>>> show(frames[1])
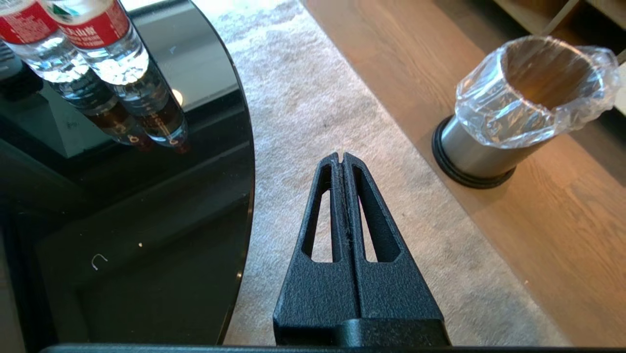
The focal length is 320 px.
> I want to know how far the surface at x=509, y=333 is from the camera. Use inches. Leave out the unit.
27.1
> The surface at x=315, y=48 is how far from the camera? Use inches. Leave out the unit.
39.1
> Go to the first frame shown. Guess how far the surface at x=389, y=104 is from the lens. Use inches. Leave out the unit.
36.5
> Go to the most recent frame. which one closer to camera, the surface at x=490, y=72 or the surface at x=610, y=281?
surface at x=490, y=72
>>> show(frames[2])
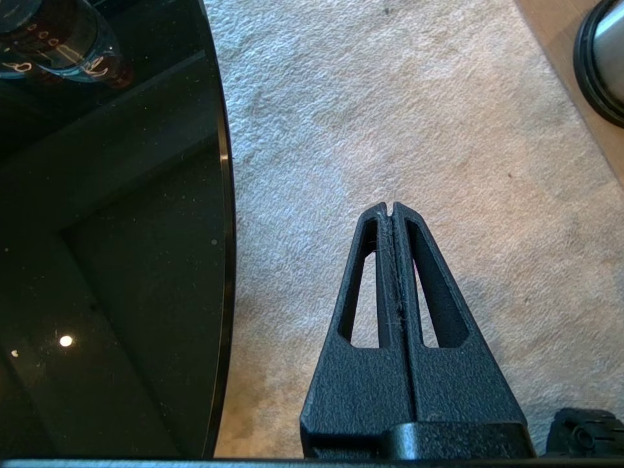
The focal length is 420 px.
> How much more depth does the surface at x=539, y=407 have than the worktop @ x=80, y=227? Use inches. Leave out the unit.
14.7
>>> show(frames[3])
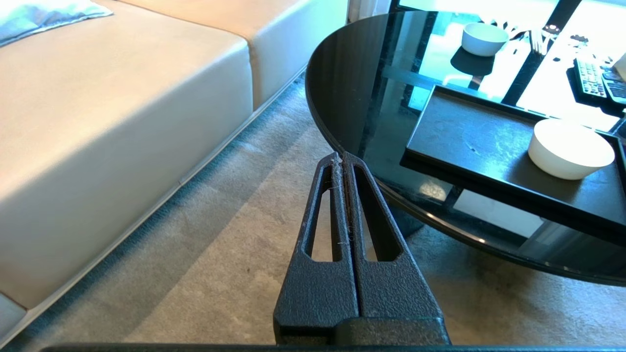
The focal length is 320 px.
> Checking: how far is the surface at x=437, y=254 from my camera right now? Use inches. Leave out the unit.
36.1
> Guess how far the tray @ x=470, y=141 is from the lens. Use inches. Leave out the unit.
23.0
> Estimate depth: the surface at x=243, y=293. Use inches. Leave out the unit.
32.3
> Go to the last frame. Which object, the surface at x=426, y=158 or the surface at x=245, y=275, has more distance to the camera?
surface at x=245, y=275
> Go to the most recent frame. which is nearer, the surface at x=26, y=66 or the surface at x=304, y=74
surface at x=26, y=66
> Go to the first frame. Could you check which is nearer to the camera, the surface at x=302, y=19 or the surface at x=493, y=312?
surface at x=493, y=312
